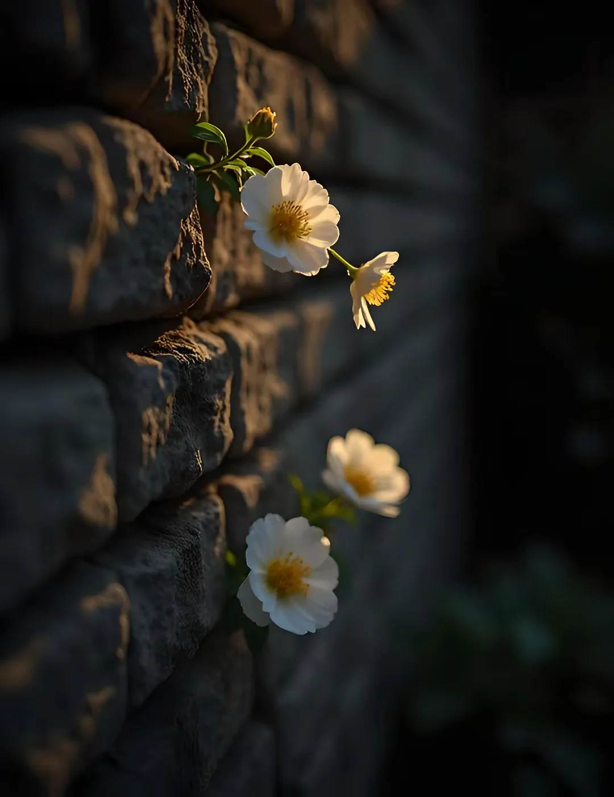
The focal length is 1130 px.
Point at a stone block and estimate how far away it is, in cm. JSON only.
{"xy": [168, 583], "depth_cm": 47.4}
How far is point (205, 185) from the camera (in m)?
0.51
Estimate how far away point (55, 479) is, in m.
0.41
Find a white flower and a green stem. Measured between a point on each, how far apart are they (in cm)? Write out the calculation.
White flower: pixel (289, 575), depth ≈ 51.9 cm
Green stem: pixel (228, 157), depth ≈ 49.4 cm
Gap across the image ≈ 18.9 cm
Depth gap = 51.9 - 49.4 = 2.5 cm
Distance = sqrt(gap across the image^2 + depth gap^2) = sqrt(18.9^2 + 2.5^2) = 19.1 cm
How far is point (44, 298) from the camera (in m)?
0.40
